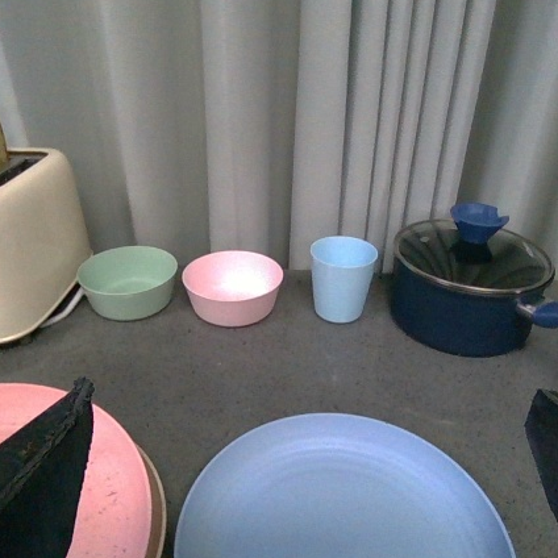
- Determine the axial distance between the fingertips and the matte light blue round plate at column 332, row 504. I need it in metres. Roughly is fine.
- 0.18 m
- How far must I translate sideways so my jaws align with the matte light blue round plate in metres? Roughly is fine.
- right 0.04 m
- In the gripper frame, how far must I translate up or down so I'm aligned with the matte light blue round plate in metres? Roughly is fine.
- down 0.26 m
